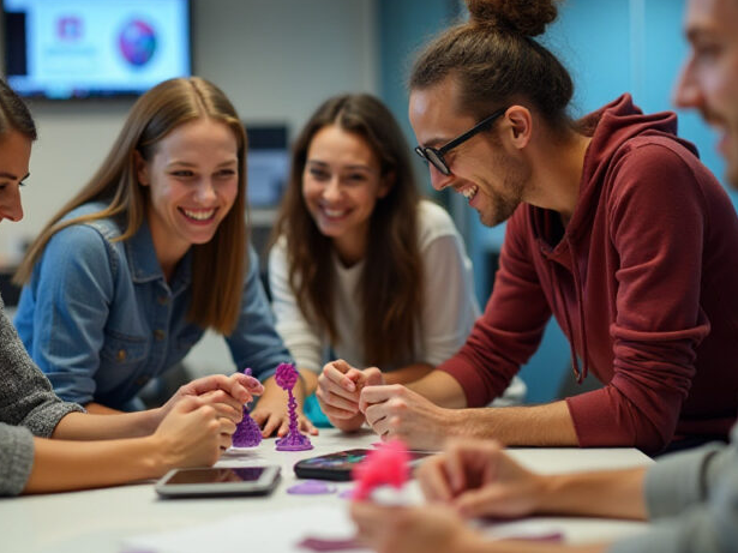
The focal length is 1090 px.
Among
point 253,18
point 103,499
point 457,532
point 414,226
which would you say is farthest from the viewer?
point 253,18

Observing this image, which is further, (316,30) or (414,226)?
(316,30)

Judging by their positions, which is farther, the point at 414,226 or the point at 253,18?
the point at 253,18

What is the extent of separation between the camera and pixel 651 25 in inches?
166

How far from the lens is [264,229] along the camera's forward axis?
5.63 metres

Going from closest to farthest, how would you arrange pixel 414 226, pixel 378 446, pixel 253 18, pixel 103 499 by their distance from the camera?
pixel 103 499 → pixel 378 446 → pixel 414 226 → pixel 253 18

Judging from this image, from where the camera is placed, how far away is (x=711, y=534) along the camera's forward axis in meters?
0.91

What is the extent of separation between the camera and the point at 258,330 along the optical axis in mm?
2685

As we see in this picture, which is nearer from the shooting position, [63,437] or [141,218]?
[63,437]

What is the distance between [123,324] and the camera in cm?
239

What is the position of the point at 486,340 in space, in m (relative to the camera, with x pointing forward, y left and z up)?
(2.28, -0.24, -0.13)

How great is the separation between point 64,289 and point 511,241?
0.94 metres

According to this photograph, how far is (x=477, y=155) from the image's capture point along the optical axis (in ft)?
6.80

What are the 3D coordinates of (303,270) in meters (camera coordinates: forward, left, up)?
(3.12, 0.19, 0.02)

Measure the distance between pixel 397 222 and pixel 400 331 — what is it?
31 cm

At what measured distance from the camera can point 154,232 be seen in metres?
2.50

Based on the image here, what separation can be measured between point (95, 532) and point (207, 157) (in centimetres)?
129

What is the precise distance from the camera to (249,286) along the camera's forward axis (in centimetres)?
272

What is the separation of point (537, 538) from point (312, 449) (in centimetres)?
72

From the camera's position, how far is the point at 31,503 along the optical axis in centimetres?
144

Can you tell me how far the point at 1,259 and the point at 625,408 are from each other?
13.9 feet

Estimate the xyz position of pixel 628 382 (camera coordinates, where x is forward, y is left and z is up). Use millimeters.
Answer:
(1749, -409, -167)

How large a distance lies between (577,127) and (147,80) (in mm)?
4099
